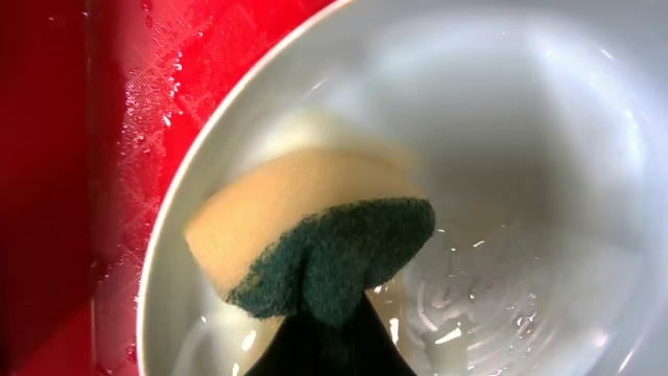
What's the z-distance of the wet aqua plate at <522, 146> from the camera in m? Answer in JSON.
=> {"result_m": 0.101}
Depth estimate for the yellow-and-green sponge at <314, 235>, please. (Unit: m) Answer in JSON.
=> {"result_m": 0.079}
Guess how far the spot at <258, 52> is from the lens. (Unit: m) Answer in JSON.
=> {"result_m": 0.083}
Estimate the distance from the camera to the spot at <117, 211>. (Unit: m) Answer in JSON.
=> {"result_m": 0.086}
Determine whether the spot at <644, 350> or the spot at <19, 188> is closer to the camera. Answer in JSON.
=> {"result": "spot at <19, 188>"}
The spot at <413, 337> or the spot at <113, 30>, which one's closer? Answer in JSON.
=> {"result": "spot at <113, 30>"}
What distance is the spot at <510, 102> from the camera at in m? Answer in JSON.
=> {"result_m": 0.097}
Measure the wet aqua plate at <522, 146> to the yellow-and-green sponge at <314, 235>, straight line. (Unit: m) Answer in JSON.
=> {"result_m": 0.069}
